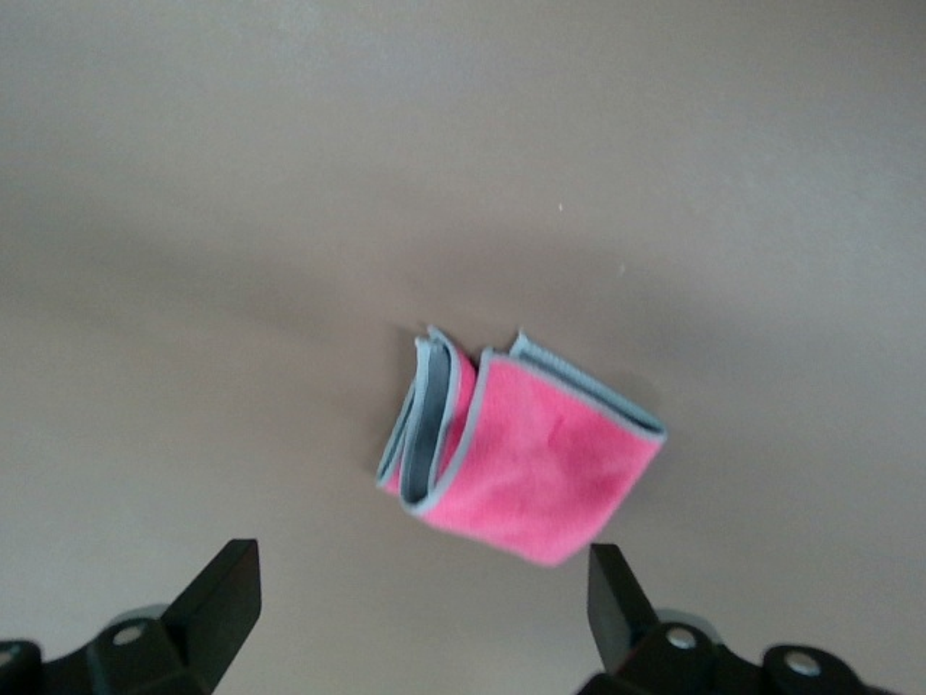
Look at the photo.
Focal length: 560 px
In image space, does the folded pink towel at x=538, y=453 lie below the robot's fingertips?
no

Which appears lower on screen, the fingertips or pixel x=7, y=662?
pixel x=7, y=662

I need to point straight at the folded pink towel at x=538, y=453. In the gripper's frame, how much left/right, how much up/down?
right by 5.5 cm, down by 2.2 cm

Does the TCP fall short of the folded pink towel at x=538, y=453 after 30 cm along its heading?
no

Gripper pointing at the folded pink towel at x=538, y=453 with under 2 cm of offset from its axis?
no

